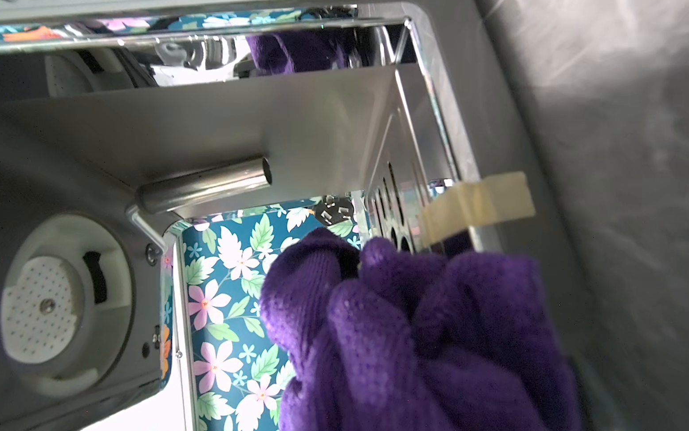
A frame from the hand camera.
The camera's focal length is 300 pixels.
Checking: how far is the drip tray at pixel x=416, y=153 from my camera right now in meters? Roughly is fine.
Approx. 0.10 metres.
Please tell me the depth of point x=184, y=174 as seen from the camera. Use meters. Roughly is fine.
Approx. 0.16 metres.
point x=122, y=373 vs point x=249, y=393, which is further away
Point x=249, y=393.
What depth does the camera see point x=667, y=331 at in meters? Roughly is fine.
Approx. 0.07 metres.
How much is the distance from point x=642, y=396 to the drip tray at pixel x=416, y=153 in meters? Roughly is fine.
Approx. 0.09 metres.
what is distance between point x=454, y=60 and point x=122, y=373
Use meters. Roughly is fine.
Approx. 0.21 metres.
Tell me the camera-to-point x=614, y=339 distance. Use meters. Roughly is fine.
Approx. 0.08 metres.
